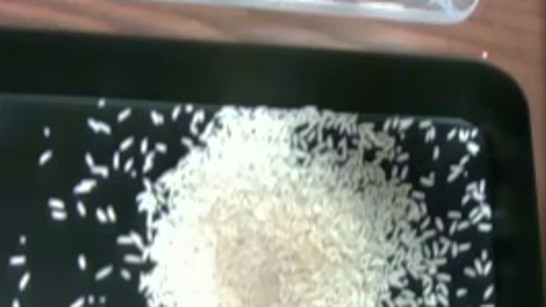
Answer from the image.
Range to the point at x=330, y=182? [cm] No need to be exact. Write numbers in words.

thirty-one centimetres

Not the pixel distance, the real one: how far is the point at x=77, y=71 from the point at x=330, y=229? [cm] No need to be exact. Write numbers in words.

thirteen centimetres

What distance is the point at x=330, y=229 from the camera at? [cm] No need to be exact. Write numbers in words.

thirty centimetres

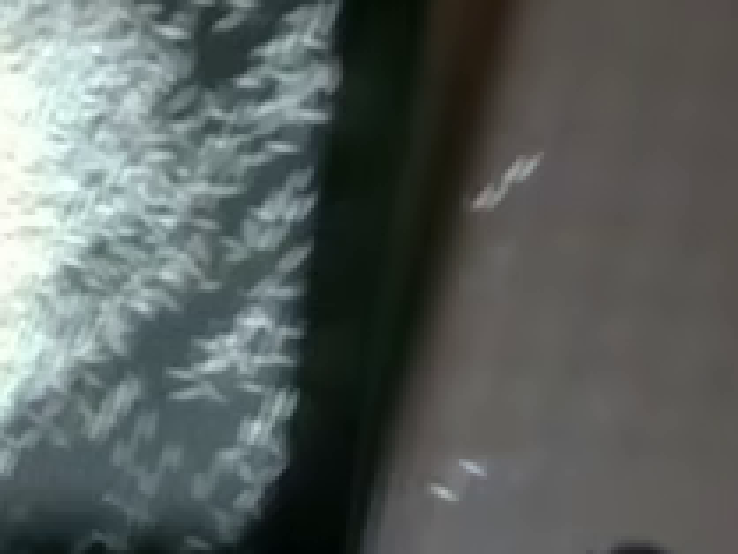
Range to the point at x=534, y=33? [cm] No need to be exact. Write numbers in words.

twenty-five centimetres

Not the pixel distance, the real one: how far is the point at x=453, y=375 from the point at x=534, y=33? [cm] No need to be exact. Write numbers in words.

eight centimetres

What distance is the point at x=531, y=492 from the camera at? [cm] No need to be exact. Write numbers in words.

twenty-eight centimetres

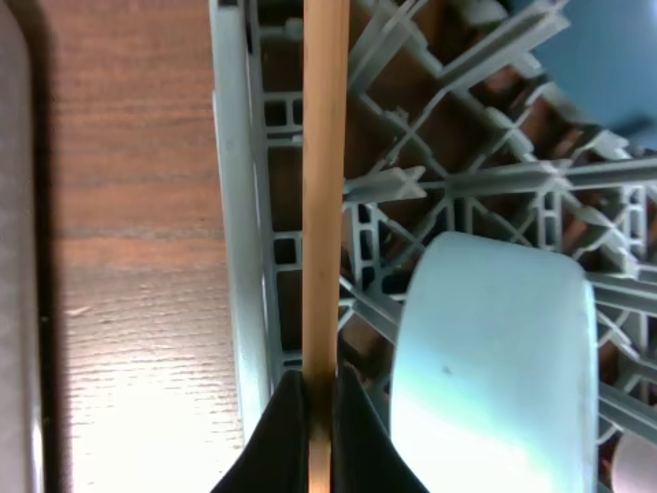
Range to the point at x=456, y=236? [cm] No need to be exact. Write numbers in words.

seventeen centimetres

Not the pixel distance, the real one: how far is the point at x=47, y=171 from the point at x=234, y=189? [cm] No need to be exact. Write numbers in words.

fourteen centimetres

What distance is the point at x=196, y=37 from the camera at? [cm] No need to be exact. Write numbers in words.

twenty-two centimetres

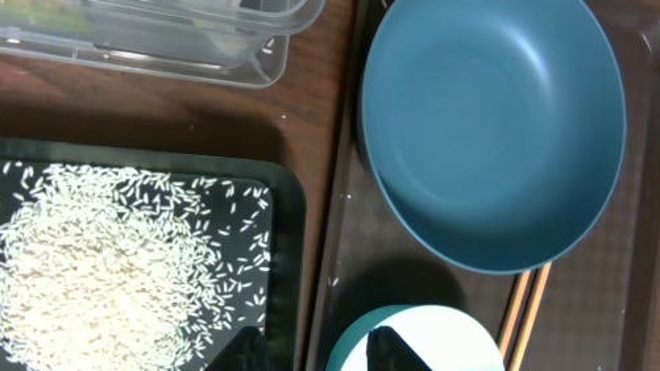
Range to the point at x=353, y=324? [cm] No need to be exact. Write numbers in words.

twenty-eight centimetres

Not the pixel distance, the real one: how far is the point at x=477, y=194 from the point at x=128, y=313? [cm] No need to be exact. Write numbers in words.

twenty-five centimetres

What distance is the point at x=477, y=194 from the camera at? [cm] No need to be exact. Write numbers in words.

thirty-two centimetres

